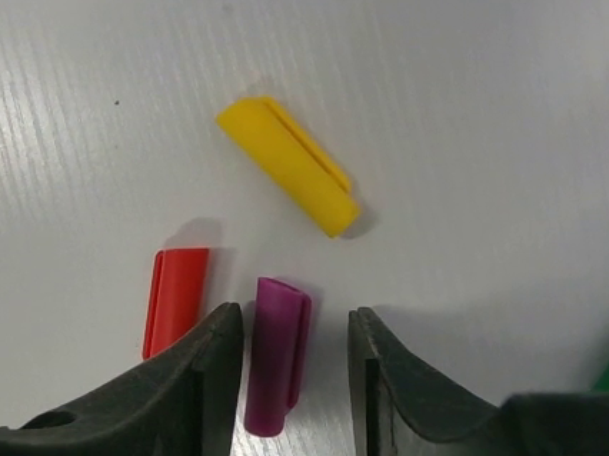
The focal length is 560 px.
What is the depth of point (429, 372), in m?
0.10
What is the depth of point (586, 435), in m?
0.04
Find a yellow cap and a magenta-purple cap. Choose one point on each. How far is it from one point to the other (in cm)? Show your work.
Yellow cap: at (259, 125), depth ≈ 13.7 cm
Magenta-purple cap: at (282, 305), depth ≈ 14.4 cm
Difference across the image ≈ 4.5 cm
Depth difference = 14.4 − 13.7 = 0.7 cm
Straight-line distance = √(difference across the image² + depth difference²) = √(4.5² + 0.7²) = 4.6 cm
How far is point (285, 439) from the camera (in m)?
0.16
